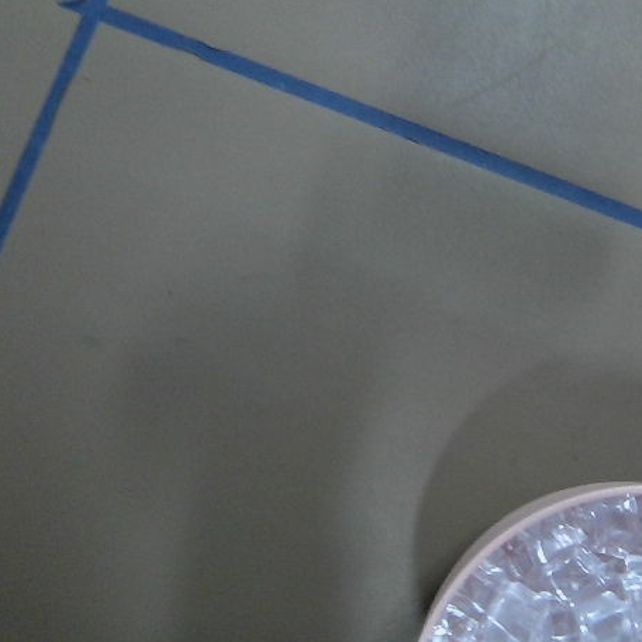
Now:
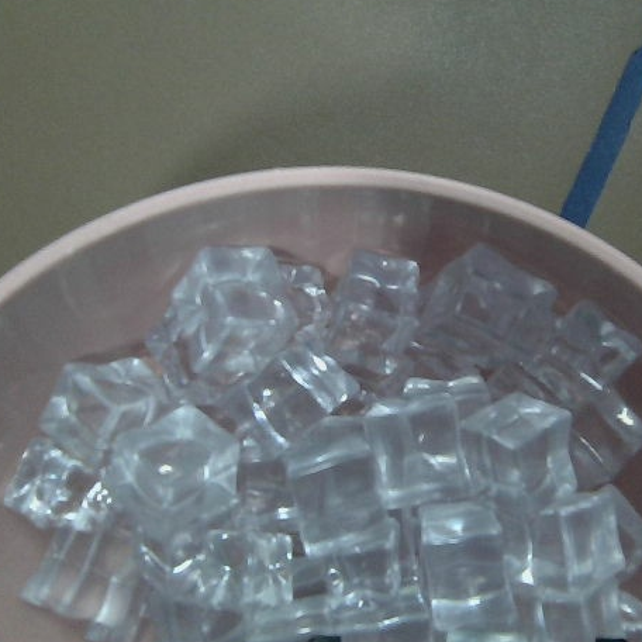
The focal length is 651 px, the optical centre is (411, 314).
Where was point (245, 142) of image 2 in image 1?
[504, 408]
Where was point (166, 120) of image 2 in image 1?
[458, 398]
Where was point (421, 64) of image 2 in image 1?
[604, 356]
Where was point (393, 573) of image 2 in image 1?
out of view
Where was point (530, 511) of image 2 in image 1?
out of view
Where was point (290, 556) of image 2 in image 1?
out of view
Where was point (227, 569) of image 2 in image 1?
out of view
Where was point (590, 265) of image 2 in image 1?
out of view
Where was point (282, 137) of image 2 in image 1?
[525, 403]
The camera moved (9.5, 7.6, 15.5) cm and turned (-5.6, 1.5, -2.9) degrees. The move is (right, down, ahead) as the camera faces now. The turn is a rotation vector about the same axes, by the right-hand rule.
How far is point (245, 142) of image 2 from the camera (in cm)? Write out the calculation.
Same point in image 1: (504, 408)
Lens distortion: small
Corrected for the turn = (504, 408) rotated by (5.6, -1.5, 2.9) degrees = (483, 348)
Disparity in x = 483 - 245 = 238 px
Pixels from centre = 483 - 411 = 72 px
Depth = (focal length × move right - pixels from centre × move ahead) / disparity = (651 × 9.5 - 72 × 15.5) / 238 = (6184.5 - 1116) / 238 = 5068.5 / 238 = 21.3 cm
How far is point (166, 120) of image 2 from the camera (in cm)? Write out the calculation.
Same point in image 1: (458, 398)
Lens distortion: small
Corrected for the turn = (458, 398) rotated by (5.6, -1.5, 2.9) degrees = (438, 336)
Disparity in x = 438 - 166 = 272 px
Pixels from centre = 438 - 411 = 27 px
Depth = (focal length × move right - pixels from centre × move ahead) / disparity = (651 × 9.5 - 27 × 15.5) / 272 = (6184.5 - 418.5) / 272 = 5766 / 272 = 21.2 cm
